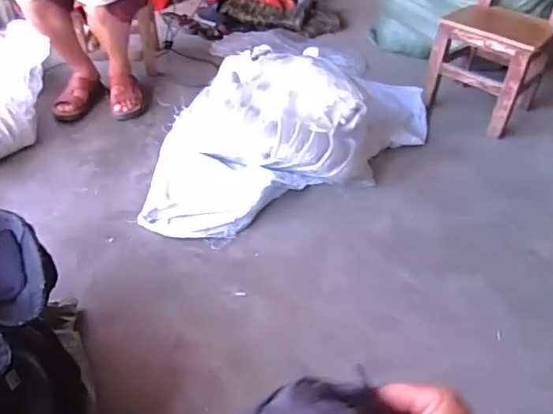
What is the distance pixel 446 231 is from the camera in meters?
1.36

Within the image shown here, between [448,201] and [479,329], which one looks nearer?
[479,329]

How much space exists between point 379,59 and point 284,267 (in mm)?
1352

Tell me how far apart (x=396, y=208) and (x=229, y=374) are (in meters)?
0.68

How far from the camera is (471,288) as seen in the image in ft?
4.02

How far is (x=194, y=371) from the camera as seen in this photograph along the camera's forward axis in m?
1.01

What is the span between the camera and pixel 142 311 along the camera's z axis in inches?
43.66

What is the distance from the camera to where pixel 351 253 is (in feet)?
4.30

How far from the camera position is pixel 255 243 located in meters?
1.30

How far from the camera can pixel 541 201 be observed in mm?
1410

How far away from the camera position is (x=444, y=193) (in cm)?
146.4

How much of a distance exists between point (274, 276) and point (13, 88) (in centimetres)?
104.7

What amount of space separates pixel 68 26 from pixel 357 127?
3.141ft

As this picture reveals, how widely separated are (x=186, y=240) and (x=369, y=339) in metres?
0.52

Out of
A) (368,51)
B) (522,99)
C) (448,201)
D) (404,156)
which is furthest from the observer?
(368,51)

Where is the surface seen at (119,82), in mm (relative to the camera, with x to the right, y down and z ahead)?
(-554, -439, 1791)

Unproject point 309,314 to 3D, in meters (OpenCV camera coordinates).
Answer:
(0.076, 0.247, 1.159)

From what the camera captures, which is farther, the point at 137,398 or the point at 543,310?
the point at 543,310

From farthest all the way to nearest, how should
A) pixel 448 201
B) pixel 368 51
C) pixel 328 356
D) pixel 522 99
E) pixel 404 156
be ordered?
1. pixel 368 51
2. pixel 522 99
3. pixel 404 156
4. pixel 448 201
5. pixel 328 356

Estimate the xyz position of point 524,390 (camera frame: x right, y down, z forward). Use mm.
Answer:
(501, 371, 1022)

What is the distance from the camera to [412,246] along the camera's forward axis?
52.38 inches

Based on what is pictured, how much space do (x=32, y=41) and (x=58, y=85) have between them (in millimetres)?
365

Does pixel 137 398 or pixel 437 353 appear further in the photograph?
pixel 437 353
